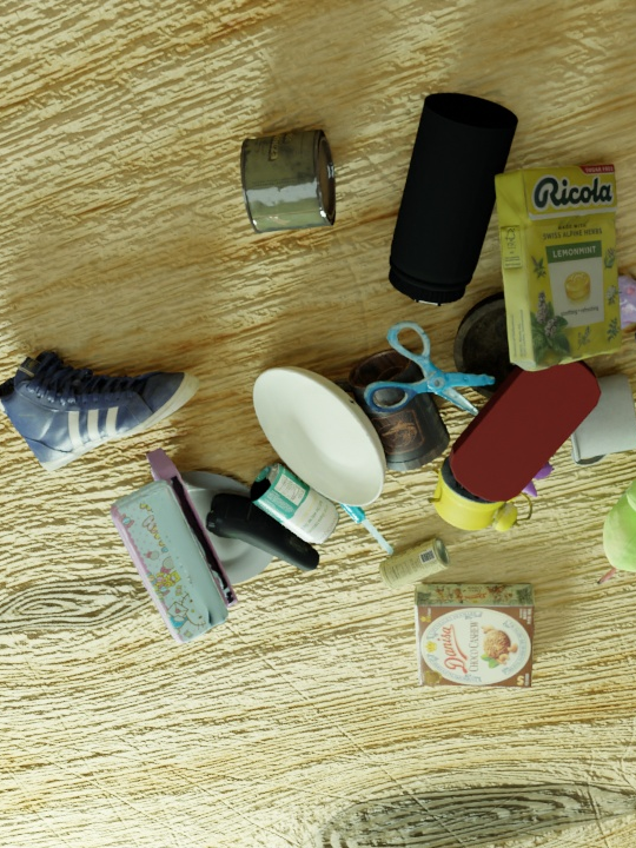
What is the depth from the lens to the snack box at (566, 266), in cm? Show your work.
Opposite edges: (553, 167), (565, 364)
Actual size parallel to the image plane ~ 18.1 cm
Size in the image = sqrt((565 - 553)**2 + (364 - 167)**2) = 197 px
Focal length ~ 1080 px
Distance = focal length * actual size / size in the image = 1080 * 18.1 / 197 = 99.2 cm
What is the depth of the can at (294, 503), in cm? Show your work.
Opposite edges: (256, 476), (332, 533)
Actual size parallel to the image plane ~ 11.0 cm
Size in the image = sqrt((332 - 256)**2 + (533 - 476)**2) = 95 px
Distance = focal length * actual size / size in the image = 1080 * 11.0 / 95 = 125.1 cm
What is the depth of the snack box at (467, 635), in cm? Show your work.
Opposite edges: (416, 633), (534, 633)
Actual size parallel to the image plane ~ 14.7 cm
Size in the image = 534 - 416 = 118 px
Distance = focal length * actual size / size in the image = 1080 * 14.7 / 118 = 134.5 cm
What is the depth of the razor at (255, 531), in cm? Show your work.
Opposite edges: (209, 510), (319, 554)
Actual size parallel to the image plane ~ 14.0 cm
Size in the image = sqrt((319 - 209)**2 + (554 - 510)**2) = 118 px
Distance = focal length * actual size / size in the image = 1080 * 14.0 / 118 = 128.1 cm
